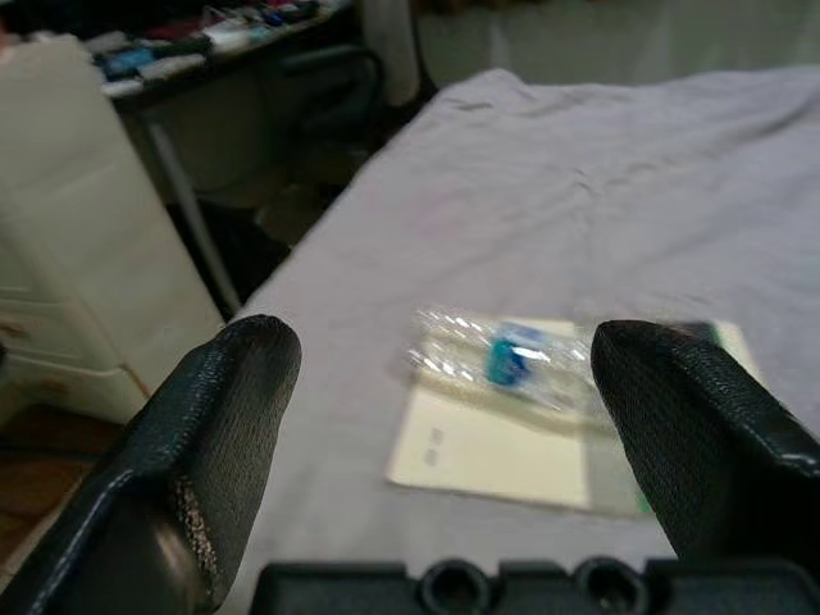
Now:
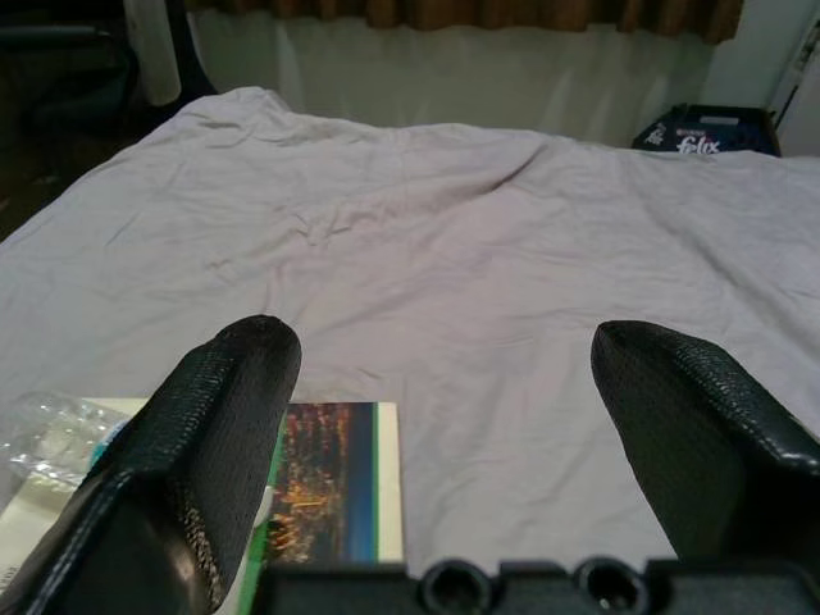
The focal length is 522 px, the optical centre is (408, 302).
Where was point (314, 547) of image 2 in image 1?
hidden
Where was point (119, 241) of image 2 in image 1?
[422, 205]
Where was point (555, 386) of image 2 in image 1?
out of view
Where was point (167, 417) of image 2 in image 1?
on the gripper
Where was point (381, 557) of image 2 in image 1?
hidden
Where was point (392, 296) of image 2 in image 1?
[696, 233]
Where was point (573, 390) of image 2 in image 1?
out of view
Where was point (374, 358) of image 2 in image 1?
[697, 285]
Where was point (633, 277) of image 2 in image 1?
out of view
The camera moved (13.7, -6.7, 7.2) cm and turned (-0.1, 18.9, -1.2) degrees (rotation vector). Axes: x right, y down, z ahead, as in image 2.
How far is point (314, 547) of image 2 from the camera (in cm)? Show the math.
In image 1: hidden, so can't triangulate
Depth ≈ 35.4 cm
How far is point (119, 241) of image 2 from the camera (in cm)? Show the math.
In image 1: (422, 205)
Lens distortion: small
Without the rotation = (422, 205) rotated by (0.1, -18.9, 1.2) degrees = (247, 198)
Disparity in x = 247 − 119 = 128 px
Pixels from centre = 247 − 408 = -161 px
Depth = (focal length × move right − pixels from centre × move ahead) ÷ disparity = (522 × 13.7 − (-161) × 7.2) ÷ 128 = (7151.4 − (-1159.2)) ÷ 128 = 8310.6 ÷ 128 = 64.9 cm
